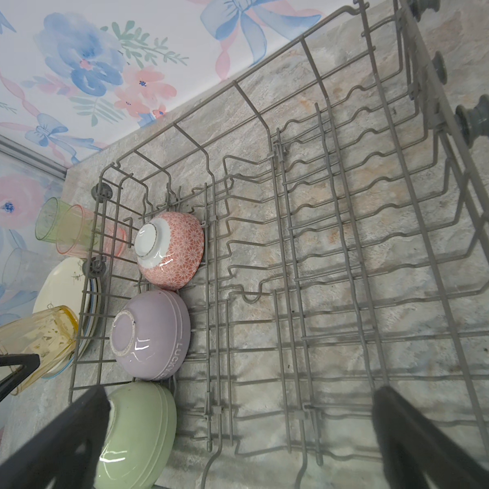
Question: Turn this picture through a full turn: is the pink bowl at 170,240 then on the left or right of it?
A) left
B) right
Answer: A)

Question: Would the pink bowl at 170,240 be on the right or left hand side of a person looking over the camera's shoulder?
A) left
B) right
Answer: A)

